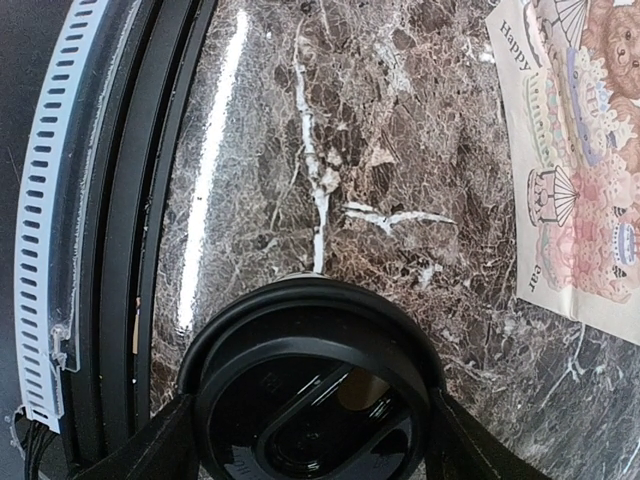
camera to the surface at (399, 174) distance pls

20.3 cm

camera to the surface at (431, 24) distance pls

19.6 cm

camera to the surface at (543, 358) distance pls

21.9 cm

